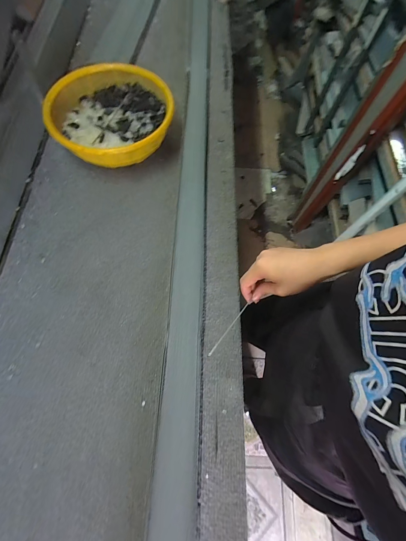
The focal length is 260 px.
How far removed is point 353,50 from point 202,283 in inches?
48.20

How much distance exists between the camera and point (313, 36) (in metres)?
1.502

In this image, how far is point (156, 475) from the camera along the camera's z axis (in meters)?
0.342

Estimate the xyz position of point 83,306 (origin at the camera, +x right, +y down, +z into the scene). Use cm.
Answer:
(-19.3, 5.8, 42.2)

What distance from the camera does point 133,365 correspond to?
39.0 cm

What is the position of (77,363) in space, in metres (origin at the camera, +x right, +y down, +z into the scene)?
(-0.187, 0.139, 0.389)

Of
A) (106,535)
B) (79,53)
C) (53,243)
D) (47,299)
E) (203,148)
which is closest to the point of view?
(106,535)

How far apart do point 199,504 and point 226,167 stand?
0.561 meters

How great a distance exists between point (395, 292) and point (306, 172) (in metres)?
1.634

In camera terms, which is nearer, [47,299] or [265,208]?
[47,299]

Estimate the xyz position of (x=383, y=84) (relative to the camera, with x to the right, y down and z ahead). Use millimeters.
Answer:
(535, -550, 772)

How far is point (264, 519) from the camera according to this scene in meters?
1.143

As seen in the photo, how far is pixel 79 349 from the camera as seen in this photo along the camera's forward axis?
0.395 m

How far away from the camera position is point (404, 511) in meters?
0.164

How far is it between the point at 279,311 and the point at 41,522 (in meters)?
0.441

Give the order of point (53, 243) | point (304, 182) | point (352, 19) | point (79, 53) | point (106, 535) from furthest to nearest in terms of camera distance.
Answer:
1. point (304, 182)
2. point (352, 19)
3. point (79, 53)
4. point (53, 243)
5. point (106, 535)

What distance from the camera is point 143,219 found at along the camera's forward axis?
48.5 cm

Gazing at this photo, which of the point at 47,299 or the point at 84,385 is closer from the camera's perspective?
the point at 84,385

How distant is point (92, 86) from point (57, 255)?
392 mm

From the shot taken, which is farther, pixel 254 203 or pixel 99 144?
pixel 254 203

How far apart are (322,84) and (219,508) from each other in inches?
66.28

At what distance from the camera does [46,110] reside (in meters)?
0.479

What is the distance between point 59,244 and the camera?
46.5cm
